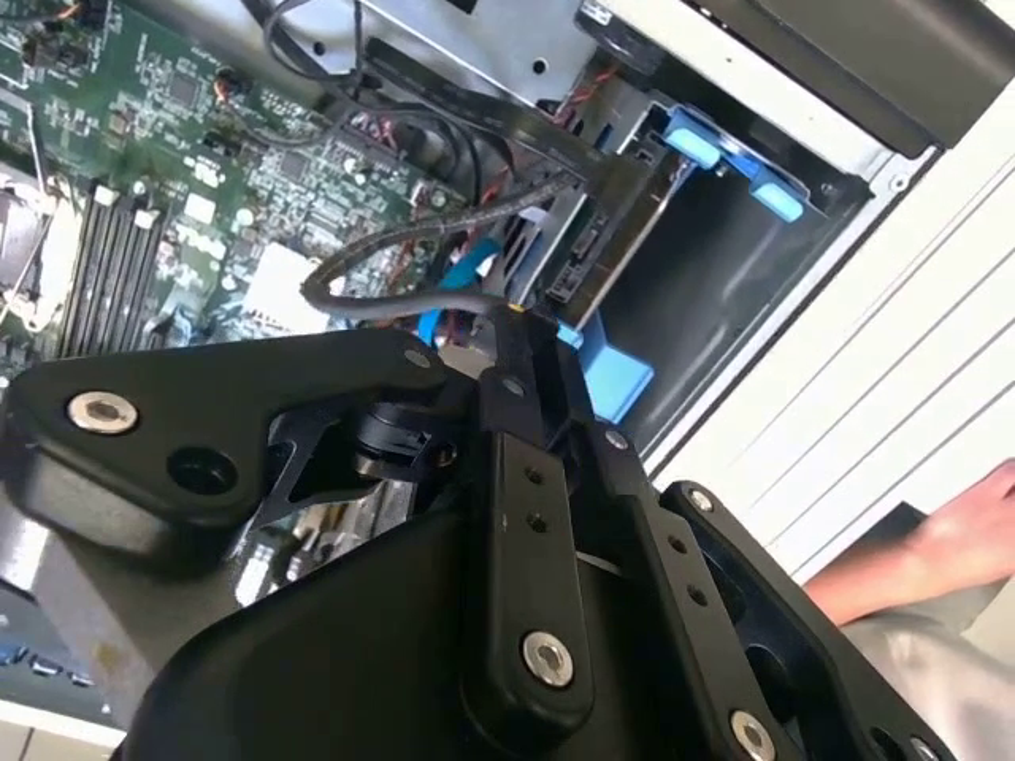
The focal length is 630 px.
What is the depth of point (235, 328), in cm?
36.6
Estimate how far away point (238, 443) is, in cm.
7.6
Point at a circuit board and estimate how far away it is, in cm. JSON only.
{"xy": [135, 126], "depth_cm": 31.0}
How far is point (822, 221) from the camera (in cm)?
19.5
